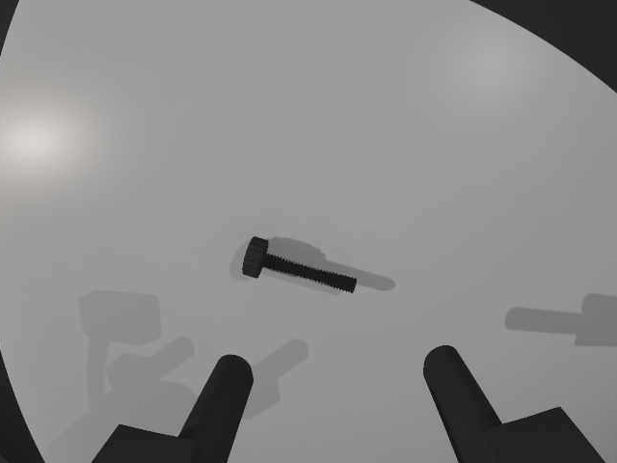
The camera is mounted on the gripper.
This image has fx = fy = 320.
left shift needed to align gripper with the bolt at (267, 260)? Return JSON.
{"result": true}

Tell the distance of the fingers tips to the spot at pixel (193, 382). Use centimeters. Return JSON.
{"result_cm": 18.1}

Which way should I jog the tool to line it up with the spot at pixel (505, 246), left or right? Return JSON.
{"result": "right"}

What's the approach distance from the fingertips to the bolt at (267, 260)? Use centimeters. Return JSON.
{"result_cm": 8.1}

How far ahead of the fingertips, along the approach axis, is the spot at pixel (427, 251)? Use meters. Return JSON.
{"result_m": 0.094}

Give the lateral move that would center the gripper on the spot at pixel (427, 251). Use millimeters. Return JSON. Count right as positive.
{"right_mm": 59}

